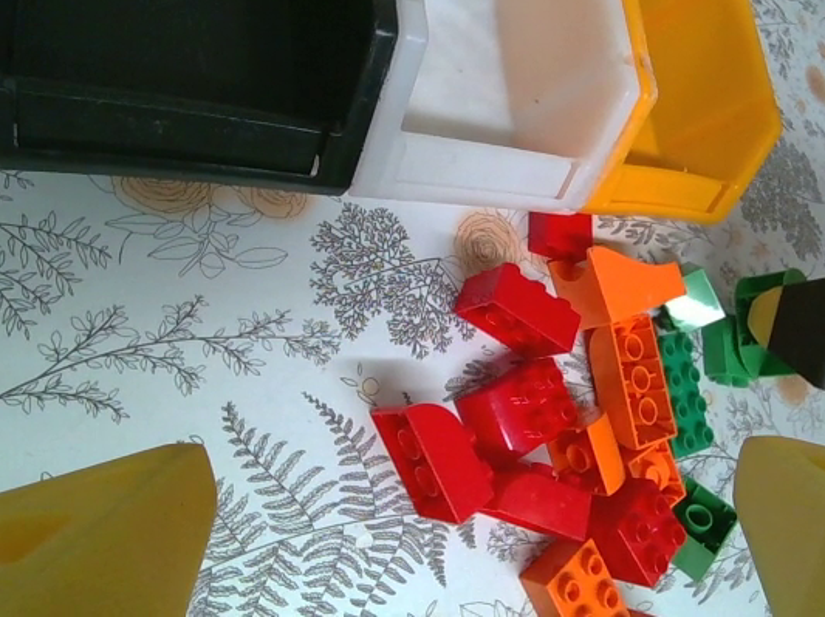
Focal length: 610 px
Input: Relative to the white bin located at (517, 110), is the black bin located at (167, 25) on the left or the right in the image?
A: right B: left
Output: B
Input: Is the orange brick located at (567, 585) offset to the left relative to the end effector?
A: Yes B: No
Output: B
Input: Right or left? Which way must the orange-yellow bin located at (691, 152) be moved for it to appear horizontally centred in the photo?
A: left B: right
Output: A
Input: Is the end effector offset to the left relative to the green brick located at (694, 438)?
A: Yes B: No
Output: A
Input: In the camera image, is the green brick located at (694, 438) up or down from the orange-yellow bin located at (691, 152)?
A: up B: down
Output: B
